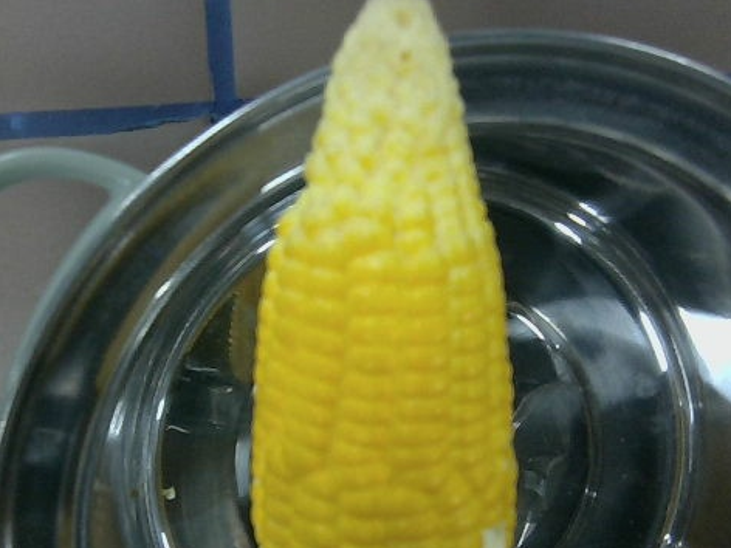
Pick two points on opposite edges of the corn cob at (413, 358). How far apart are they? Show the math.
Physical size: about 4.1 cm
Endpoints: (256, 355), (507, 361)
Size in pixels = sqrt((507 - 256)^2 + (361 - 355)^2) = 251 px
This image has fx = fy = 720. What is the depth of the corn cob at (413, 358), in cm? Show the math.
Distance = focal length * physical size / size in pixels = 720 * 4.1 / 251 = 11.8 cm
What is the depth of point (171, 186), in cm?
16.5
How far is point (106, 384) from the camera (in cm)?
18.6
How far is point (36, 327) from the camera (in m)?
0.162
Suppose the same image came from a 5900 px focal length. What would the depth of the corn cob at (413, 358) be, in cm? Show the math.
Distance = focal length * physical size / size in pixels = 5900 * 4.1 / 251 = 96.4 cm
